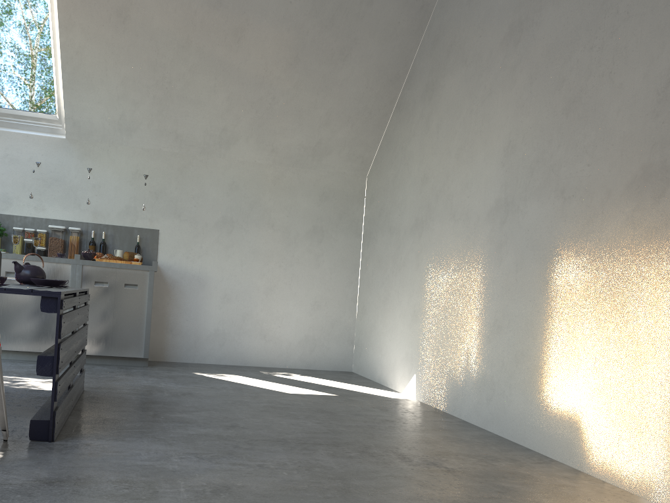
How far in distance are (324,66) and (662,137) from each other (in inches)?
141

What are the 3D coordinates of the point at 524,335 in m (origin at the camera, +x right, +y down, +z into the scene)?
(1.26, 0.57, 4.03)

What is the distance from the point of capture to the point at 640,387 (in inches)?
123

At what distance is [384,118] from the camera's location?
6618 mm

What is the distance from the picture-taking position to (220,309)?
648cm

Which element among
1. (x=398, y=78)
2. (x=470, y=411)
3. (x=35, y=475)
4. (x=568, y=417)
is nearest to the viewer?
(x=35, y=475)

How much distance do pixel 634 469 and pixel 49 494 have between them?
2838 mm

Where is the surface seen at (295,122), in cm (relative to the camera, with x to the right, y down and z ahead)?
(-43, -141, 644)

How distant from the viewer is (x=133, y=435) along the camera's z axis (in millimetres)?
3092

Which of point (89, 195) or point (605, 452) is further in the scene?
point (89, 195)

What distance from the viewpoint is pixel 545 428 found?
372cm

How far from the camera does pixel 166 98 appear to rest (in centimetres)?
596

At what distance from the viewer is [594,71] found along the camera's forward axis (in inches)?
147

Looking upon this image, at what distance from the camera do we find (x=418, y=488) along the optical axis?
9.01 feet

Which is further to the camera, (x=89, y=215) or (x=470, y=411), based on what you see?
(x=89, y=215)

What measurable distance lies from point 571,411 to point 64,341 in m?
2.96

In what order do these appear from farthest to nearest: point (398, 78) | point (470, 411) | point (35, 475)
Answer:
point (398, 78) → point (470, 411) → point (35, 475)

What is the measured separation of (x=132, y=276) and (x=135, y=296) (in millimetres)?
204

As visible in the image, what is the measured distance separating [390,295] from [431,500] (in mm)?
3601

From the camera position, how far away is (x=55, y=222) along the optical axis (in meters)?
5.95

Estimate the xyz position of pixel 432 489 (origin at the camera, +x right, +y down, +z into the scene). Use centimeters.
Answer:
(46, 114, 275)

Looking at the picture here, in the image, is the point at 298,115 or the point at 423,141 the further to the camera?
the point at 298,115

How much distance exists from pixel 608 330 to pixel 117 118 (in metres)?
4.97
